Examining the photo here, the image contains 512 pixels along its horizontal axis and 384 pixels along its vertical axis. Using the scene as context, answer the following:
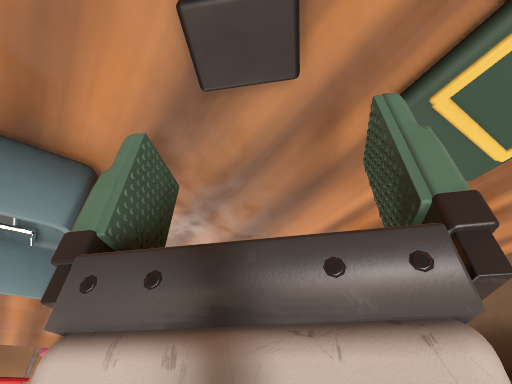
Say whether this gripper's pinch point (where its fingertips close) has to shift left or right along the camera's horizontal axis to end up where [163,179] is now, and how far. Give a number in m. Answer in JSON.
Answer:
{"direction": "left", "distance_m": 0.046}

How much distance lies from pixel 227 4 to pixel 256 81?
0.04 metres

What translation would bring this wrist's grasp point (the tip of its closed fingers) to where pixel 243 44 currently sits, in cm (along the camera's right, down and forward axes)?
(-0.7, -4.4, -0.7)

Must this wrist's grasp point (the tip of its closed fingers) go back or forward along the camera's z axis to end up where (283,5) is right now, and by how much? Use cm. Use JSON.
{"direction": "back", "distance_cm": 1.8}

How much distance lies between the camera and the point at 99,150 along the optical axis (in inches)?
6.93

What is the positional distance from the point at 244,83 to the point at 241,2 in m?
0.03

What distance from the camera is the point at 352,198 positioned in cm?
22.5

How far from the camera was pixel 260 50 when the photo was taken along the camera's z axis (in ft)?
0.41

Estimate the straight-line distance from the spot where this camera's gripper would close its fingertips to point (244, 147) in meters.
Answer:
0.05

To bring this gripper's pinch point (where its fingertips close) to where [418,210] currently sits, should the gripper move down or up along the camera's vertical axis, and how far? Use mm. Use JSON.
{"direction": "down", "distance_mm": 25}

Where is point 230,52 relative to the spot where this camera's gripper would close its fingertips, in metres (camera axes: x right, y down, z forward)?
(-0.013, -0.042, -0.005)

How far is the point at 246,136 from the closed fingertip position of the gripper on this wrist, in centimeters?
4.5

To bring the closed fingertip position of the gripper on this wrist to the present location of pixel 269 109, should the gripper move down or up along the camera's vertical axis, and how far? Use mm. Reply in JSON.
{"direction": "up", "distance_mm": 26}

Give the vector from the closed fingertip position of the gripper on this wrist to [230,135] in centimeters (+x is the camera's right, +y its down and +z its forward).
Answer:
(-1.7, -1.4, 4.1)

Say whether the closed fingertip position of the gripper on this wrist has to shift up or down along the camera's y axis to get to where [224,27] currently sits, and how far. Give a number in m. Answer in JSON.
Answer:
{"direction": "up", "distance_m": 0.049}

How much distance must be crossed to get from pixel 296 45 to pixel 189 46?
0.05 meters

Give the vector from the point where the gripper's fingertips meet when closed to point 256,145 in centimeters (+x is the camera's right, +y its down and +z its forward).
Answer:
(-0.2, -0.9, 4.8)

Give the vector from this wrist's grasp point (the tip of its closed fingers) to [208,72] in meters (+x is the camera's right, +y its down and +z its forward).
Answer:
(-0.024, -0.036, 0.002)

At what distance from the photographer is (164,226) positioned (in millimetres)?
130

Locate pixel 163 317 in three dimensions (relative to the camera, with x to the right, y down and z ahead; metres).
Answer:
(-0.020, 0.028, 0.062)
